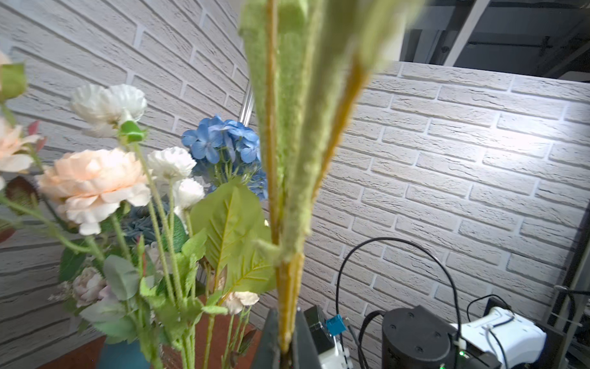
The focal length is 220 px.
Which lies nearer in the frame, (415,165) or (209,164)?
(209,164)

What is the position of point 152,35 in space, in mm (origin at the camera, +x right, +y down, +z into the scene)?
(-328, -318, 494)

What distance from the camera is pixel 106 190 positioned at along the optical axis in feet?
0.513

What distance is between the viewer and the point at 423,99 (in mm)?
663

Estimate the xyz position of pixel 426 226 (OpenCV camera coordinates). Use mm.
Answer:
(383, 117, 648)

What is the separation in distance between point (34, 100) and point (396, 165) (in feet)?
2.715

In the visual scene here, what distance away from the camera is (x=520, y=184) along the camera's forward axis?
57.9 cm

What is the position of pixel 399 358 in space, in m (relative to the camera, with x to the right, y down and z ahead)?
(0.098, 0.153, 0.202)

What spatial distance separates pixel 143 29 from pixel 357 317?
92.8cm

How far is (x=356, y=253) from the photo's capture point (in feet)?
2.325

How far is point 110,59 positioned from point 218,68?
1.007ft

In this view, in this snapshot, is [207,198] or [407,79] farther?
[407,79]

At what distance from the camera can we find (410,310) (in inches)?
9.46

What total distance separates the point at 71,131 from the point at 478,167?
3.148ft

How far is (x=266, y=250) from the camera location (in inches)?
2.70

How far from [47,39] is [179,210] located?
1.257ft

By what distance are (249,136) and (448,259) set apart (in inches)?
25.31

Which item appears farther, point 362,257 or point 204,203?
point 362,257

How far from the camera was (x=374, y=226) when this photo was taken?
69.4 cm

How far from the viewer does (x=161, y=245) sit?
204 mm

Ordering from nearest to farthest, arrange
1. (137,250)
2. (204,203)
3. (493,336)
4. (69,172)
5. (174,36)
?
(69,172) < (137,250) < (204,203) < (493,336) < (174,36)

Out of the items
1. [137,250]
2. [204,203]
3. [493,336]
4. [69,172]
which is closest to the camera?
[69,172]

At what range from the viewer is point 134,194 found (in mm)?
173
